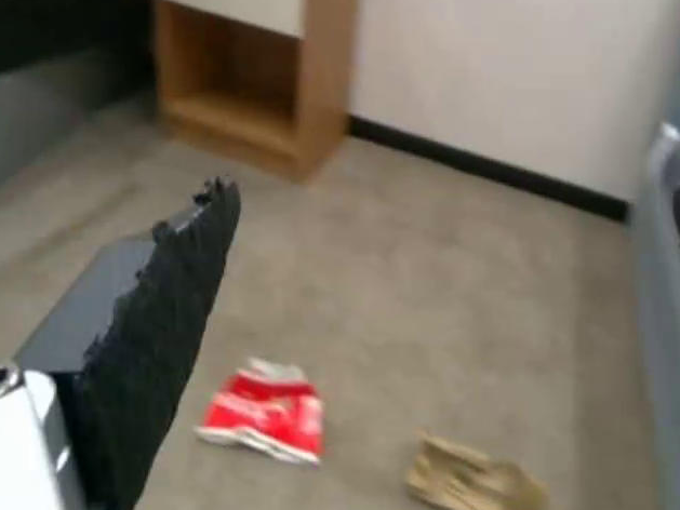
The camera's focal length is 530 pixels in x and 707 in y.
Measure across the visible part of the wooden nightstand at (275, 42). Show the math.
Actual span ≈ 48.5 cm
Edges: (157, 35), (351, 47)
Span in the image = √((351 − 157)² + (47 − 35)²) = 194 px
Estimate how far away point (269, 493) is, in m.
0.682
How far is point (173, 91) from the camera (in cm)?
135.6
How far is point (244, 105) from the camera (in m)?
1.447
